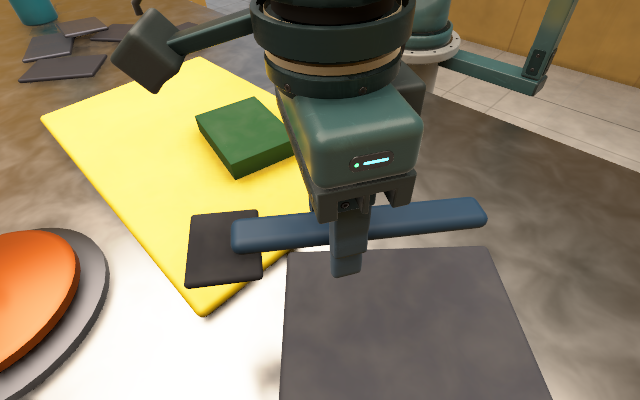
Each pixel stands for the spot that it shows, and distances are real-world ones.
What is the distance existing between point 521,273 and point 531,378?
0.11 m

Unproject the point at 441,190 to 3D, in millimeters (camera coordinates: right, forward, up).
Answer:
(159, 457, 12)

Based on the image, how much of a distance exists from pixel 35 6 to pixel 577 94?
276.4 centimetres

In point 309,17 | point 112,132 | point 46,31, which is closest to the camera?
point 309,17

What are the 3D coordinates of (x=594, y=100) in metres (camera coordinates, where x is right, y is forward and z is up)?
(1.729, 2.198, 0.627)

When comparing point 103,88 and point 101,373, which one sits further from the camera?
point 103,88

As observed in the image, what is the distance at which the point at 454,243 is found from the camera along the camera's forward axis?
1.304ft

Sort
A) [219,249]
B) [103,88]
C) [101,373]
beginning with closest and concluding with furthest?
1. [219,249]
2. [101,373]
3. [103,88]

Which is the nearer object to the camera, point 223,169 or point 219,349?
point 219,349

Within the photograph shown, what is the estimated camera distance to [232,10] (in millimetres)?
3639

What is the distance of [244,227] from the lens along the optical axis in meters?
0.24

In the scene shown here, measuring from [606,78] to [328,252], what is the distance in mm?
2918

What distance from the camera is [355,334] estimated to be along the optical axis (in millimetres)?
316

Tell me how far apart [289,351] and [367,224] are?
0.563 ft

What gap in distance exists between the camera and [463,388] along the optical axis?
0.926ft

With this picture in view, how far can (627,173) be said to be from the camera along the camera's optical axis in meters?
0.47

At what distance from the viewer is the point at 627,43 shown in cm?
220.4

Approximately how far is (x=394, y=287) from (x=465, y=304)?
0.221 ft

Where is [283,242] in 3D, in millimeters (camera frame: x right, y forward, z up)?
(-24, 234, -29)

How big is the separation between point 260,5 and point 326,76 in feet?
0.15

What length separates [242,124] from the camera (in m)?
0.51

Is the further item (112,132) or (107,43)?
(107,43)

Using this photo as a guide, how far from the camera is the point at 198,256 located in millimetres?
234
